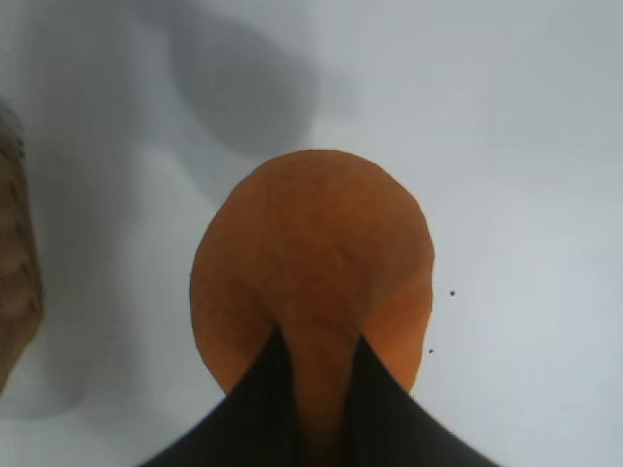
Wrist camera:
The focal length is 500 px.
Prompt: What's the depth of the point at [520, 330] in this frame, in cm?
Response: about 28.4 cm

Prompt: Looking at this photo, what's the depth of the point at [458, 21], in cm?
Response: about 25.7 cm

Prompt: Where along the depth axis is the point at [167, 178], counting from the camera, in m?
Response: about 0.294 m

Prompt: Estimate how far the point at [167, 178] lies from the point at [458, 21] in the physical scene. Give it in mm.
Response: about 181 mm

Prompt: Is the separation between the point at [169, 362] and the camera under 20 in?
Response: yep

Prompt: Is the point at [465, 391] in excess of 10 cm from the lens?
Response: yep

